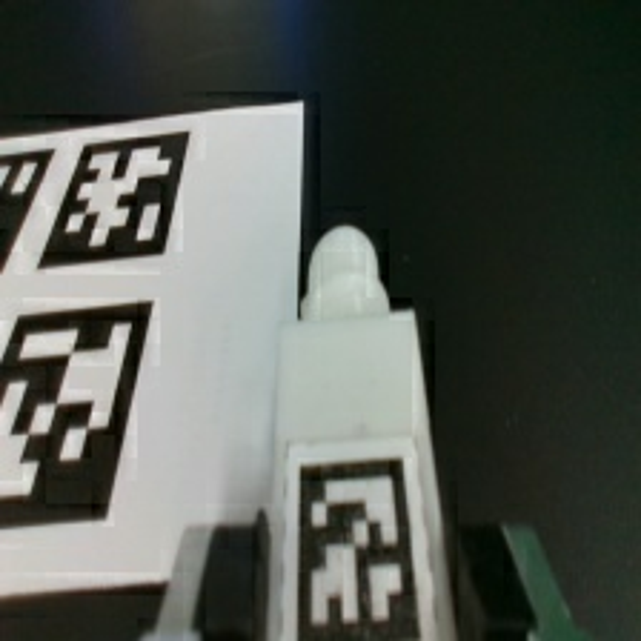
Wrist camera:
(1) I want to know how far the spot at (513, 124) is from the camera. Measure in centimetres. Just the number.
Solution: 18.5
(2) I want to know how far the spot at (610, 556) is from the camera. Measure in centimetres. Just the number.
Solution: 10.6
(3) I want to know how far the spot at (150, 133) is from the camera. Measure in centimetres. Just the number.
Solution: 20.3
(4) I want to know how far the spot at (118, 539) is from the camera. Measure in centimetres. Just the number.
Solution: 11.7
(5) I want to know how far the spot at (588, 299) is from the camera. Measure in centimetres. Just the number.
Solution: 14.1
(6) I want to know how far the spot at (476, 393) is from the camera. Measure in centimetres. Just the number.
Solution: 12.9
